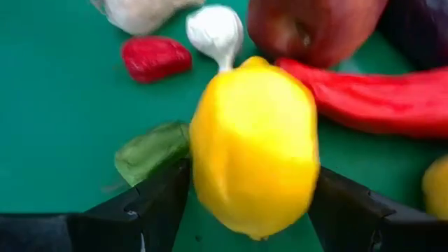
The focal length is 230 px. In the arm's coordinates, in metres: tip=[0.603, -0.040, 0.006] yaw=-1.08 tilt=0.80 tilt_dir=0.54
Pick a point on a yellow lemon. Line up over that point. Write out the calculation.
Yellow lemon: at (253, 143)
Going straight down, the gripper lands at: (247, 168)
Error right in the image ≈ 0.002 m
Error up in the image ≈ -0.001 m
Image right, in the arm's axes = (cos(yaw), sin(yaw)) = (cos(-1.08), sin(-1.08)) = (0.471, -0.882)
Image up, in the arm's axes = (-sin(yaw), cos(yaw)) = (0.882, 0.471)
Move = error right × image right + error up × image up = 0.002 × (0.471, -0.882) + (-0.001) × (0.882, 0.471) = (0.000, -0.002) m
New position = tip + move = (0.603, -0.040) + (0.000, -0.002) = (0.603, -0.042) m
Distance to move = √(0.000² + (-0.002)²) = 0.002 m
Already lined up (within 0.02 m)? 0.002 < 0.02, so yes
